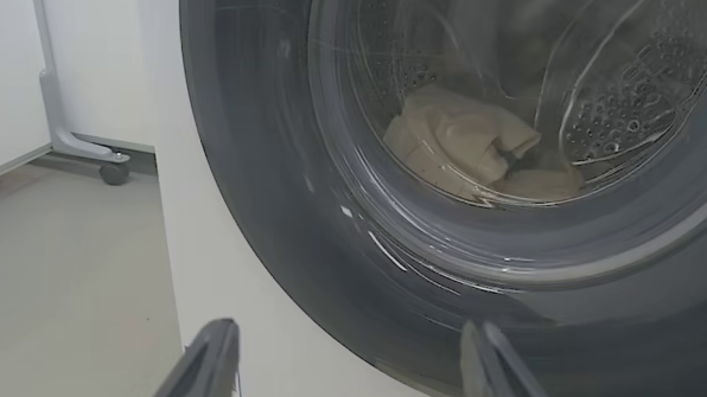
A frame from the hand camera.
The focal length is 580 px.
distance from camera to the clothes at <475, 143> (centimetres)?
60.6
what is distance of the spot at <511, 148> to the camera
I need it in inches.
24.8
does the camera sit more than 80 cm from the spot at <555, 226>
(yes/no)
no
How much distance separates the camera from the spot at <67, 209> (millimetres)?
1242
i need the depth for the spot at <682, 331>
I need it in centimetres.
40.3
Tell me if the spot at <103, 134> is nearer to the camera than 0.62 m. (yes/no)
no
